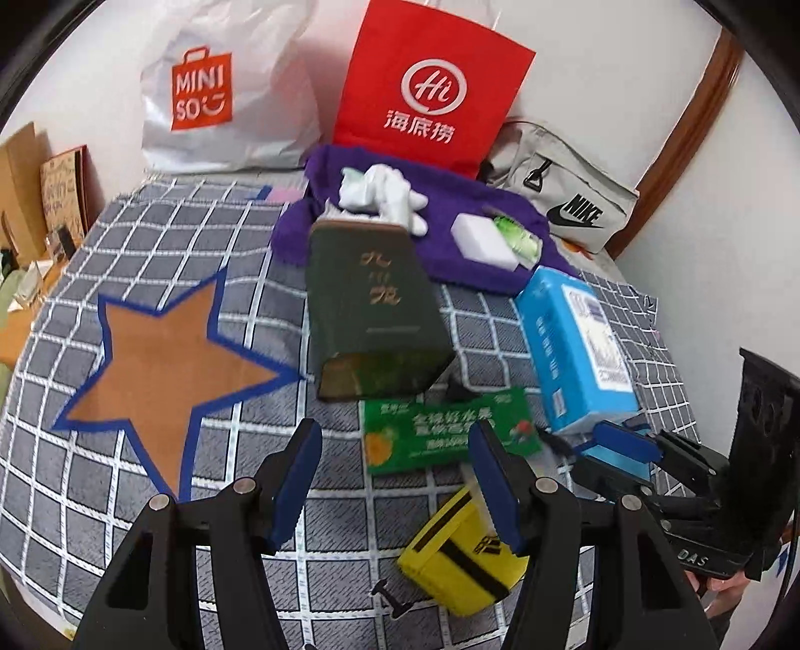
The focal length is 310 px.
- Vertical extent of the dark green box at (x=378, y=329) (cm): 6.1
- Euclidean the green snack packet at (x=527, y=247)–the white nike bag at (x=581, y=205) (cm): 20.8
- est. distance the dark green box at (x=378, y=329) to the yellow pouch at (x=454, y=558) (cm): 14.4
